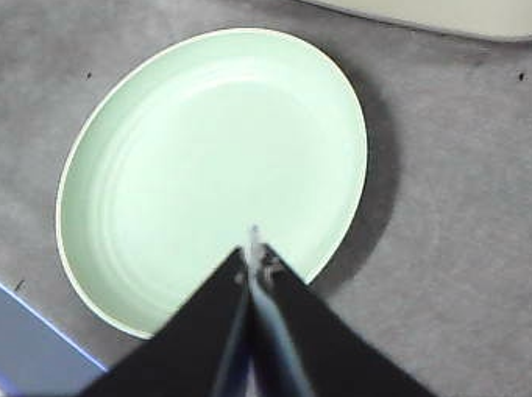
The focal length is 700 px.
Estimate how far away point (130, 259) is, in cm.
41.8
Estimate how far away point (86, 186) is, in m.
0.447
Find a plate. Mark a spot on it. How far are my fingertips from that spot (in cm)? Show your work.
Where the fingertips would meet: at (253, 263), depth ≈ 13.4 cm
Plate: at (233, 134), depth ≈ 43.2 cm
Ahead = object depth - fingertip depth = 43.2 - 13.4 = 29.8 cm
Right of the fingertips ≈ -1.3 cm
Down from the fingertips ≈ -2.2 cm
Total distance = √(ahead² + right² + down²) = √(29.8² + (-1.3)² + (-2.2)²) = 29.9 cm
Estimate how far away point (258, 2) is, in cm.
48.5
